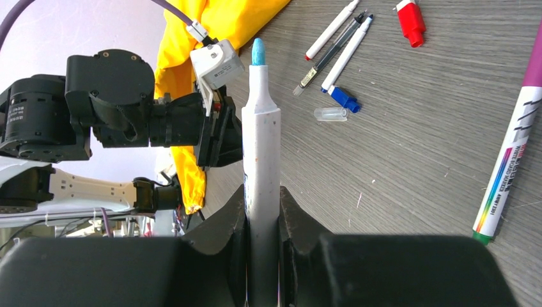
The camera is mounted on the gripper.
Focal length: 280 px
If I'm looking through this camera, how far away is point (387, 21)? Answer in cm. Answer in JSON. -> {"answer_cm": 24.5}
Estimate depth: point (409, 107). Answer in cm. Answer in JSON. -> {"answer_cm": 22.6}
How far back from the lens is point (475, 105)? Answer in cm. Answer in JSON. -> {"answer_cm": 18.7}
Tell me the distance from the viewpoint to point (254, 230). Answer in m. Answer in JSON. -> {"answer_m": 0.094}
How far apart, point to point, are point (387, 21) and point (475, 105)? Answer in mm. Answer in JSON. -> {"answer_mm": 110}
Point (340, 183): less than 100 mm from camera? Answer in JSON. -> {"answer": false}
